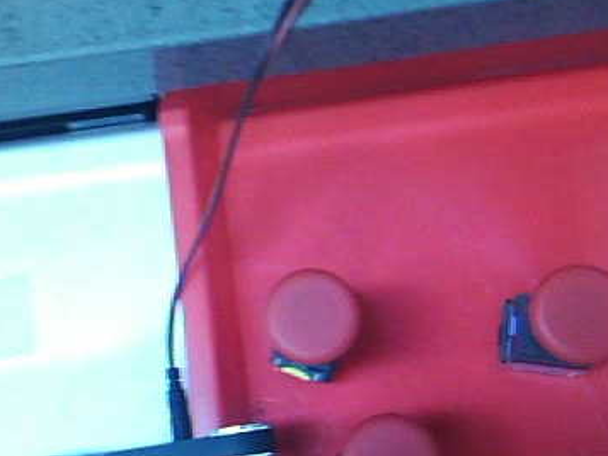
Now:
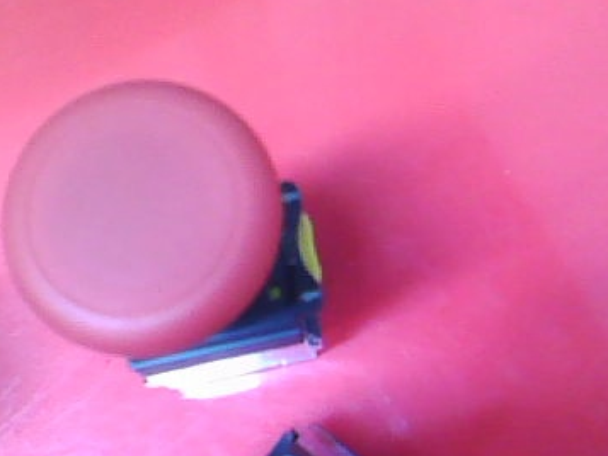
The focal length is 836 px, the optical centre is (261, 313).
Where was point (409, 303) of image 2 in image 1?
out of view
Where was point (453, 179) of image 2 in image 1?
out of view
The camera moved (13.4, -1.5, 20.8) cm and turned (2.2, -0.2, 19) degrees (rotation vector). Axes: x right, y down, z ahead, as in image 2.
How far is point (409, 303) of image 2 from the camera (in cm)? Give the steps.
In image 1: out of view, so can't triangulate
Depth by eye ≈ 18.4 cm
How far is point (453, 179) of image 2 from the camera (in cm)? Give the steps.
In image 1: out of view, so can't triangulate
Depth by eye ≈ 18.8 cm
